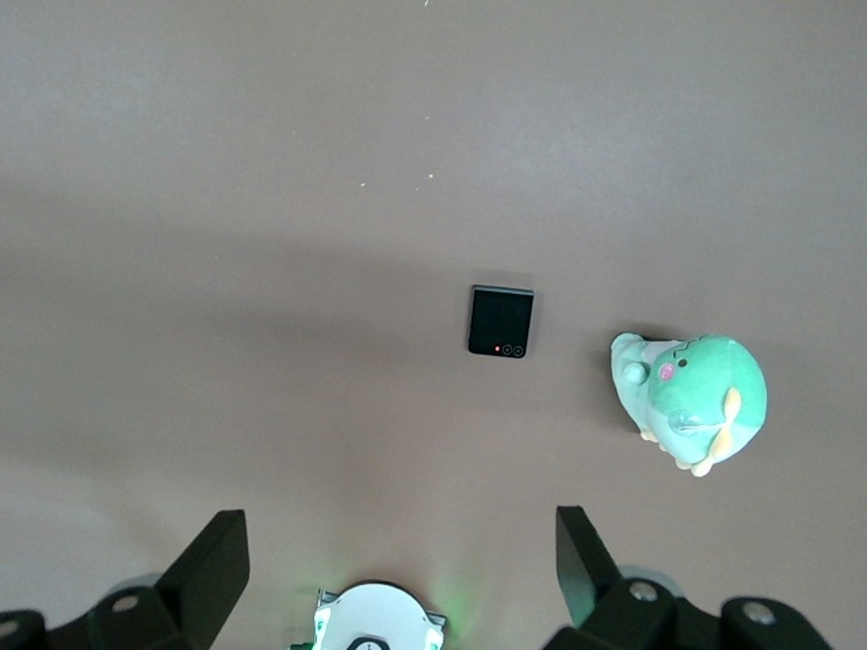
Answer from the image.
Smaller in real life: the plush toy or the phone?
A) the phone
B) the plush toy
A) the phone
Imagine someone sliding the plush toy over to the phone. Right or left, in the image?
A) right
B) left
B) left
